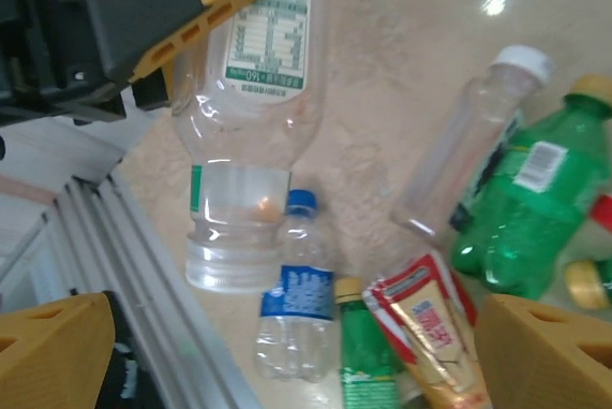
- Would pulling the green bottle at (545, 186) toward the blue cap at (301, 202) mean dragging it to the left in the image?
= yes
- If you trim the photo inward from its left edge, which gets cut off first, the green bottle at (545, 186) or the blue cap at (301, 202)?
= the blue cap
